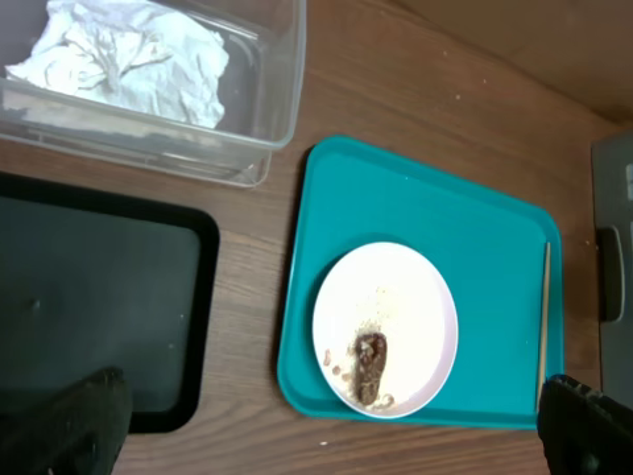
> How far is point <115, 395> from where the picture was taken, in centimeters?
Maybe 9.2 cm.
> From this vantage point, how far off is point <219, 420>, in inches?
Maybe 15.5 in.
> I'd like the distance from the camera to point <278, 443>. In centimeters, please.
Somewhere near 41.1 cm.
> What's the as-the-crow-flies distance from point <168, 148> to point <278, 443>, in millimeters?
Just about 296 mm.
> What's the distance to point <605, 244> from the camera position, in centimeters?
Close to 65.9 cm.
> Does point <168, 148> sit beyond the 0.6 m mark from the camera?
No
